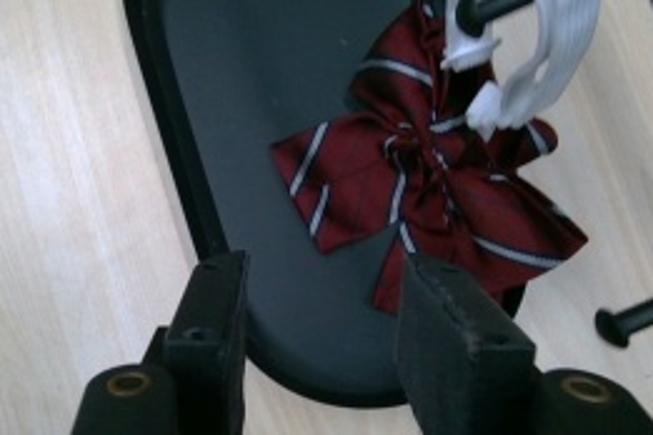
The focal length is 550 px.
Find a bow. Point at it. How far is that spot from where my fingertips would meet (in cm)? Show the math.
Where the fingertips would meet: pixel (312, 286), depth ≈ 11.2 cm
Bow: pixel (389, 166), depth ≈ 27.7 cm
Ahead = object depth - fingertip depth = 27.7 - 11.2 = 16.5 cm
Right of the fingertips ≈ 5.2 cm
Down from the fingertips ≈ -5.2 cm
Straight-line distance = √(ahead² + right² + down²) = √(16.5² + 5.2² + (-5.2)²) = 18.1 cm
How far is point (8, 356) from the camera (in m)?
0.296
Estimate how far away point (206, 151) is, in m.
0.291
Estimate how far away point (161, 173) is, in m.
0.296
